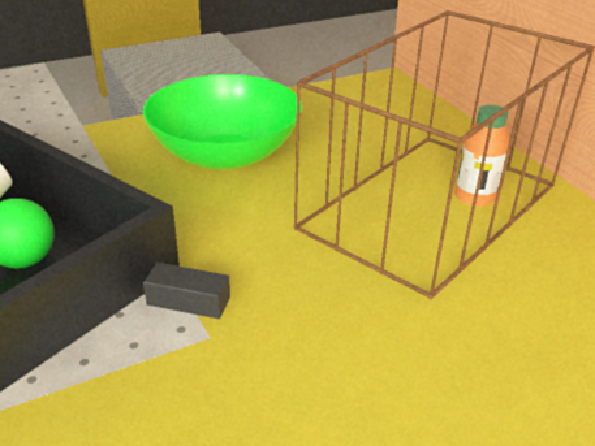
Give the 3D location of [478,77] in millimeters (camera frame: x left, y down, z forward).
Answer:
(-235, -190, 900)

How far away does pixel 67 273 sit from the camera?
53.2cm

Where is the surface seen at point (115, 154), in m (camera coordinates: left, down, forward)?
(0.228, -0.086, 0.835)

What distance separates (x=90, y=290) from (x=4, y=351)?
0.085 meters

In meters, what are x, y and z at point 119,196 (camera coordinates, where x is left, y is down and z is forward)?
(0.169, -0.025, 0.632)

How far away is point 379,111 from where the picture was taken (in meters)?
0.568

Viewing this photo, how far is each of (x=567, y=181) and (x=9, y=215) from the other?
60.8cm

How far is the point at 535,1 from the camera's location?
2.566 ft

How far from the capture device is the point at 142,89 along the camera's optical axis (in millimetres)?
2349

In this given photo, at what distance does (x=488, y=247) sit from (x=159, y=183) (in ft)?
1.219

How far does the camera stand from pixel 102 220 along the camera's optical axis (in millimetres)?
674

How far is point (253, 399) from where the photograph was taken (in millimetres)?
522

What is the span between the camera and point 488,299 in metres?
0.626

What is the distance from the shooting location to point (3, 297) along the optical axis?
1.645 feet

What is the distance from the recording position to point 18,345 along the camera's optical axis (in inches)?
20.39
